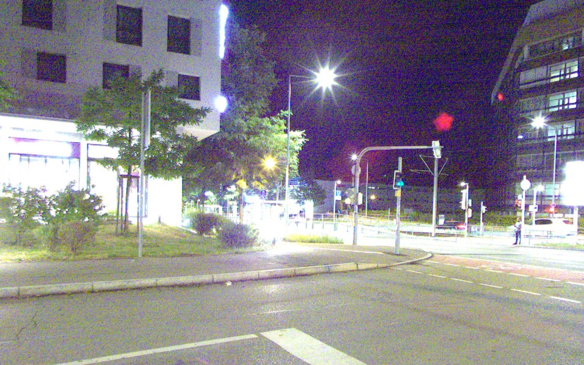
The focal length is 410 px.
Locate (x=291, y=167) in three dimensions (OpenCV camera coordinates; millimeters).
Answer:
(-69, -1240, 35474)

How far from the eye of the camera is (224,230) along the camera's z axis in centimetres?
1209

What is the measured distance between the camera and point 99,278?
6.73 metres

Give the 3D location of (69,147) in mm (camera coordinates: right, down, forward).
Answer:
(-10462, -1584, 18725)

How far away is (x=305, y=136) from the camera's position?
35679 mm

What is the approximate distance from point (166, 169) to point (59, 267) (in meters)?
8.32

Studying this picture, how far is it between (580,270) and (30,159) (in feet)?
70.0

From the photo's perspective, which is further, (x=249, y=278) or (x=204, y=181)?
(x=204, y=181)

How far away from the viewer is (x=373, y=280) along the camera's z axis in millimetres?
8606

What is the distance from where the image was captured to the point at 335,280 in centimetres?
821

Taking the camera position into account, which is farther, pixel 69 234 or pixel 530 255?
pixel 530 255

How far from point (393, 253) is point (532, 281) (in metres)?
4.98

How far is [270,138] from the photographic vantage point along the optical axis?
30293 mm

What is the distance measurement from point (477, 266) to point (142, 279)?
29.7ft

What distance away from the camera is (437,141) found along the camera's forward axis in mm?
25954

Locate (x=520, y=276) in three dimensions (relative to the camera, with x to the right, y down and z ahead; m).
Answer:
(5.39, 2.14, 9.91)

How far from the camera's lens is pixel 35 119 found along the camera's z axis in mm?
16438

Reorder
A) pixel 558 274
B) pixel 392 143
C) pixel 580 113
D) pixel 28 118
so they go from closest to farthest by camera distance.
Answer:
pixel 558 274 → pixel 28 118 → pixel 392 143 → pixel 580 113

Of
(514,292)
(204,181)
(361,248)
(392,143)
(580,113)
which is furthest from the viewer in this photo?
(580,113)

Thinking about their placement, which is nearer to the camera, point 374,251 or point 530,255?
point 374,251

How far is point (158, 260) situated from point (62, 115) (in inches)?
417

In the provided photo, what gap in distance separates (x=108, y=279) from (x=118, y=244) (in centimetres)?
449

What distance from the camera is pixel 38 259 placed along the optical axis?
7956mm
